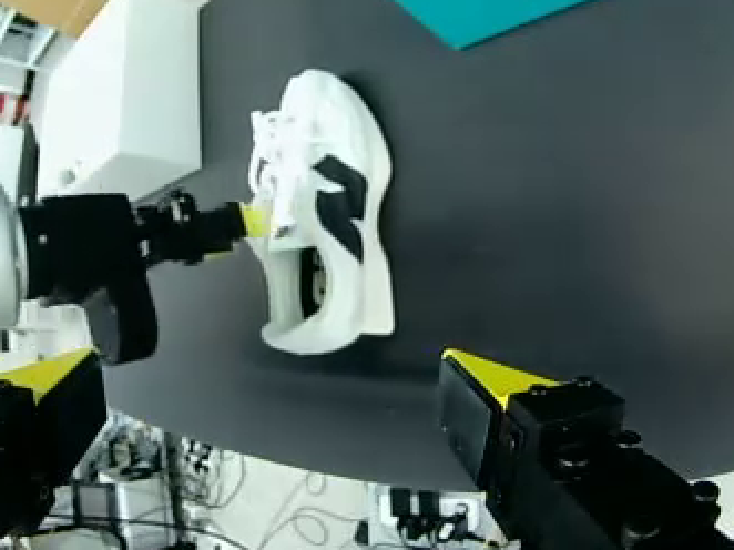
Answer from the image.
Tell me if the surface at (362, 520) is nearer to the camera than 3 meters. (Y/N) Y
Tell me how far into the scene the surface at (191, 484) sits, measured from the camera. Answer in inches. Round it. 73 inches
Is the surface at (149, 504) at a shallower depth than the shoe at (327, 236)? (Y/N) N
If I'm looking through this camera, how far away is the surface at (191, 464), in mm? 1841 millimeters
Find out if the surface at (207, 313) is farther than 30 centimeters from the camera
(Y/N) Y
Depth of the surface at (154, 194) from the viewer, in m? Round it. 0.71 meters
